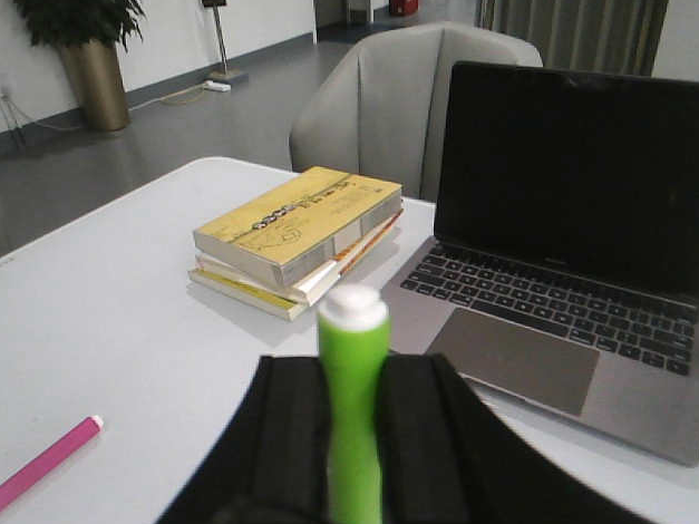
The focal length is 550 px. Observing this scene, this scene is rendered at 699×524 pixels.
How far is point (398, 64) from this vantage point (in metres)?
1.01

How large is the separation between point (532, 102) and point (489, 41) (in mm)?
450

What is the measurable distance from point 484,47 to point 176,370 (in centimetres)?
75.7

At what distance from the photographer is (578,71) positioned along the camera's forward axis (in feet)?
1.75

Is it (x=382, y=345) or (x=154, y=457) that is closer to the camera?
(x=382, y=345)

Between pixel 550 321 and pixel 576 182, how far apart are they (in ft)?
0.49

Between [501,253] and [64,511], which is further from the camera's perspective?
[501,253]

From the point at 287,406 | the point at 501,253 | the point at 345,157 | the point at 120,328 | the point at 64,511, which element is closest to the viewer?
the point at 287,406

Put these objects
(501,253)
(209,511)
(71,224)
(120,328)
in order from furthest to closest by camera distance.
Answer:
(71,224)
(501,253)
(120,328)
(209,511)

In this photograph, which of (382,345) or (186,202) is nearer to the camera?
(382,345)

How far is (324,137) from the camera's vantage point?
103.7 centimetres

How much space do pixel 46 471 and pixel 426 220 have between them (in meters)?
0.50

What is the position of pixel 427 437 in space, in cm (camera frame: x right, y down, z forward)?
(1.3, 2.9, 9.2)

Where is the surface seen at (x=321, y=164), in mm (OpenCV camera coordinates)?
(-54, -188, 1053)

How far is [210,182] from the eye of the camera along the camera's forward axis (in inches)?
34.38

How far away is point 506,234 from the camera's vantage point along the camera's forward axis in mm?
632

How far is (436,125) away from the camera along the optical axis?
3.407 ft

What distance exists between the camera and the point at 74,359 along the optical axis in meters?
0.54

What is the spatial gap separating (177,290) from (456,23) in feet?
2.38

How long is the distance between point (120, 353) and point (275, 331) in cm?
15.2

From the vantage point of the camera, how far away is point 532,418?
0.45 m

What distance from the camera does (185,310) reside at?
595mm

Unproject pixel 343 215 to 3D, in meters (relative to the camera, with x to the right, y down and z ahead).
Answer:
(-0.006, -0.052, 0.613)
